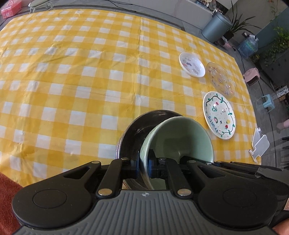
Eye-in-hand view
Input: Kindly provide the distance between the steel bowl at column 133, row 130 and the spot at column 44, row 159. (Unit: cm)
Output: My estimate is 17.8 centimetres.
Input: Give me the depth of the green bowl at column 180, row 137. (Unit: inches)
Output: 6.7 inches, roughly.
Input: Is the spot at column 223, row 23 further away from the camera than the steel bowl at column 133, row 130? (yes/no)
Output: yes
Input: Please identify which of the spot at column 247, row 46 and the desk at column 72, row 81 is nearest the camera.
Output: Should be the desk at column 72, row 81.
